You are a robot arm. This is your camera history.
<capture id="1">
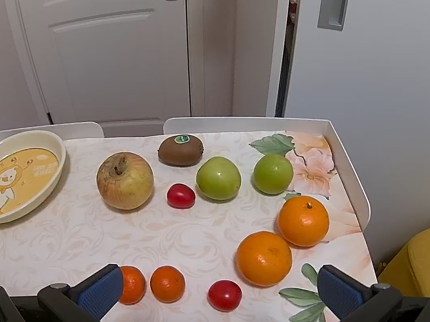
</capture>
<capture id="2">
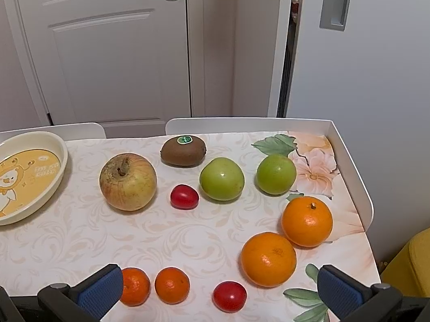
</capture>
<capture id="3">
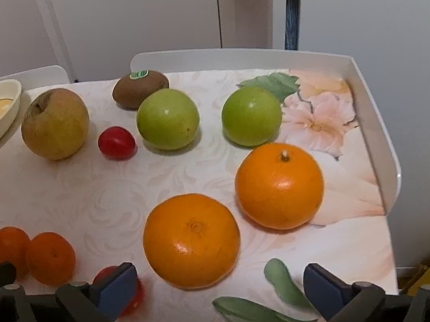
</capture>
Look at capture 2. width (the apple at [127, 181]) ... 7.1 centimetres
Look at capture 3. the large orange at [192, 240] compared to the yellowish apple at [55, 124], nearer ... the large orange
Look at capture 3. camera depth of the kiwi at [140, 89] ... 29.7 centimetres
